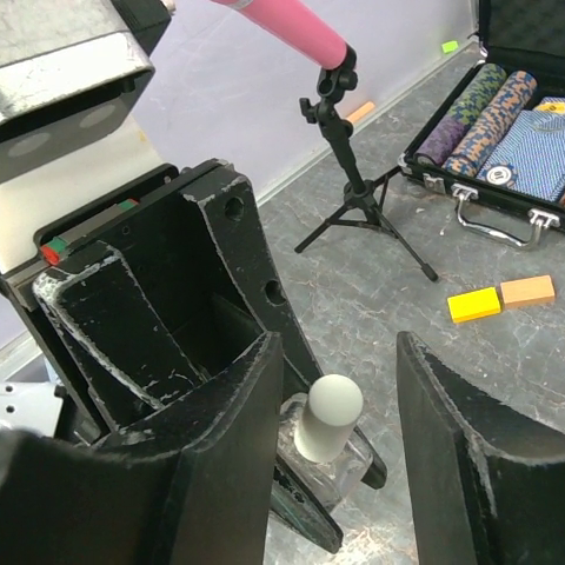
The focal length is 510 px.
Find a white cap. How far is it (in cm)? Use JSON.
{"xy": [334, 403], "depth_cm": 13.6}
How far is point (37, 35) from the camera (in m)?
0.10
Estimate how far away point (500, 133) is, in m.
0.61
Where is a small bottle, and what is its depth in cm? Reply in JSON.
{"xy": [320, 446], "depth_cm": 14.8}
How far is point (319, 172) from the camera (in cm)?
72.4
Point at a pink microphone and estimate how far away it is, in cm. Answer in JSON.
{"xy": [317, 50], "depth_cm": 43.7}
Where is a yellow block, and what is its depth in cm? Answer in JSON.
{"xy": [473, 305], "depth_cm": 53.0}
